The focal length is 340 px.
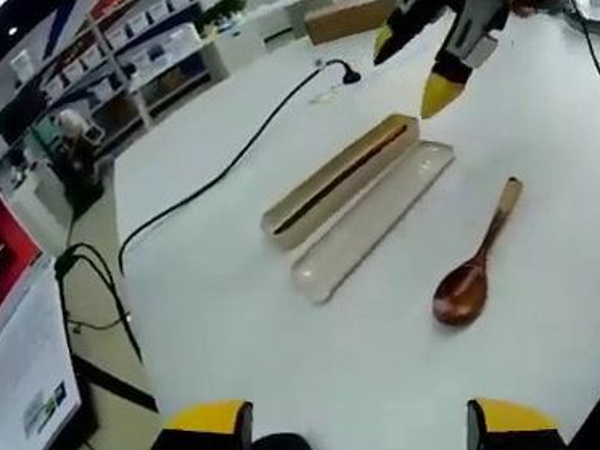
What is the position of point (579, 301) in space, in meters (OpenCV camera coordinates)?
(0.217, 0.059, 0.195)

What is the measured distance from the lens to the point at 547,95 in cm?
38.6

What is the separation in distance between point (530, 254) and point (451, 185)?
0.123 m

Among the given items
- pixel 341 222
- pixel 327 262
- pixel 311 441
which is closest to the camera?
pixel 311 441

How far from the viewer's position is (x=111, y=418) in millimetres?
1320

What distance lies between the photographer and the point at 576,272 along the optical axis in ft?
0.694

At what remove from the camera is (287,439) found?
21.4 cm

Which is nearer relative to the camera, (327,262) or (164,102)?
(327,262)

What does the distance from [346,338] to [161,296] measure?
0.264m

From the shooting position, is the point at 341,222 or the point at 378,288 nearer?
the point at 378,288

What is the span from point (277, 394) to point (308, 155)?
0.339 meters

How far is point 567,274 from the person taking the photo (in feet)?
0.707

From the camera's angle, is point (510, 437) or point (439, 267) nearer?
point (510, 437)

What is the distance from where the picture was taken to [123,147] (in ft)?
13.264

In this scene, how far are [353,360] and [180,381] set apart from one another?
0.184 metres

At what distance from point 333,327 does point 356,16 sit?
94.5 centimetres

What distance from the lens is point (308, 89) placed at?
69.5 centimetres

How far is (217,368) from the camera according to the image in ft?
0.992

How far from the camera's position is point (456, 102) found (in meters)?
0.452

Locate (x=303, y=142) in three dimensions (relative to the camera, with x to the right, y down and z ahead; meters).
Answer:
(0.002, -0.130, 0.529)

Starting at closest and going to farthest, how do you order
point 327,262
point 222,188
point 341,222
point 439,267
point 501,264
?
1. point 501,264
2. point 439,267
3. point 327,262
4. point 341,222
5. point 222,188

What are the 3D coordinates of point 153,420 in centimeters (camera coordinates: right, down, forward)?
(-70.0, 82.8, 123.2)

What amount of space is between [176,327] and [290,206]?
195 mm
